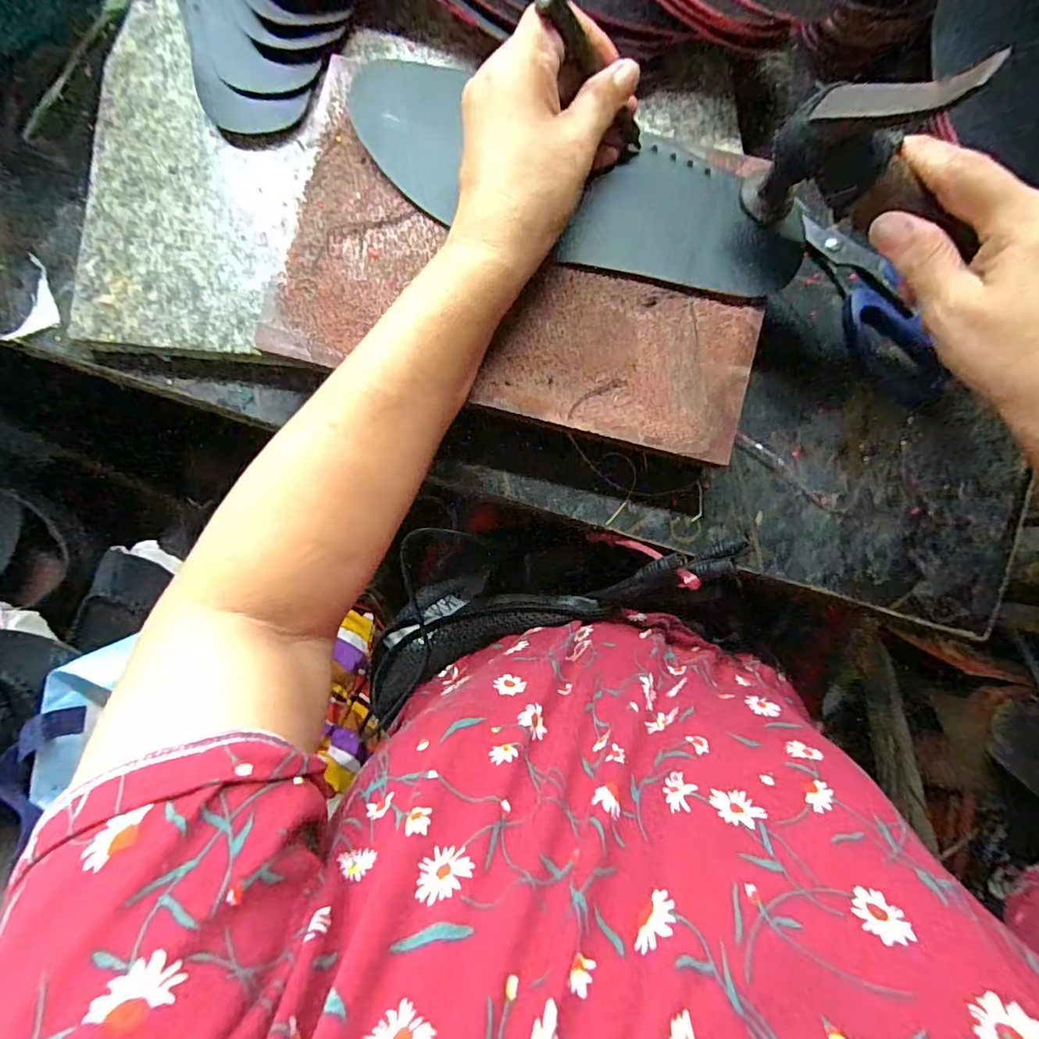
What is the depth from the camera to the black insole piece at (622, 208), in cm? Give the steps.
Edge pixels: (346, 107), (804, 260)
Real size parallel to the image plane ≈ 27.6 cm
Size in pixels = √((804 - 346)² + (260 - 107)²) = 483 px
Focal length ≈ 510 px
Distance from the camera = focal length × real size / size in pixels = 510 × 27.6 / 483 = 29.1 cm
